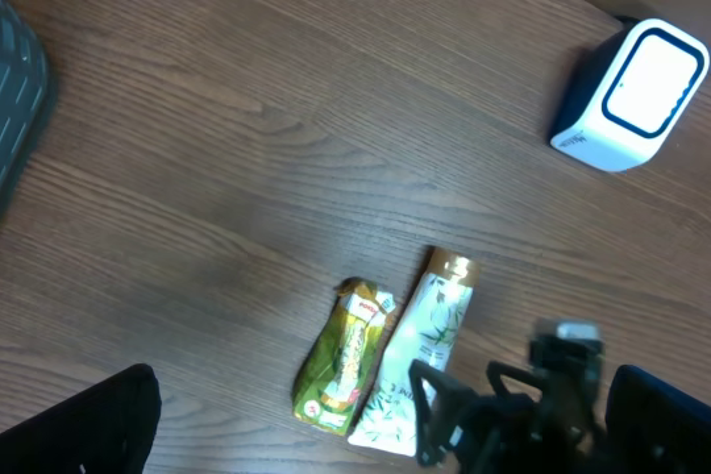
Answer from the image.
the yellow-green packet depth	37.9 cm
the yellow-green packet physical width	5.4 cm
